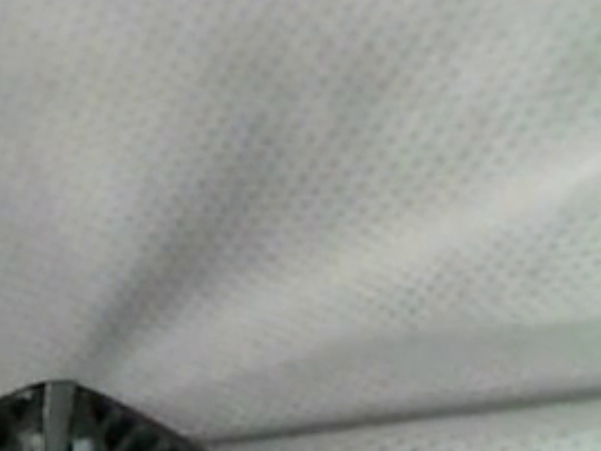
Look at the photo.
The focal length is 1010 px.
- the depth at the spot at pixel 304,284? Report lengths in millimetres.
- 130 mm.
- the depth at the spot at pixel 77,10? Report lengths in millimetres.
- 112 mm.
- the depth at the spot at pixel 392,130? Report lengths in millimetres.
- 124 mm.
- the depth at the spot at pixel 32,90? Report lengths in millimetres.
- 114 mm.
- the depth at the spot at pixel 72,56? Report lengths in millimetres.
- 114 mm.
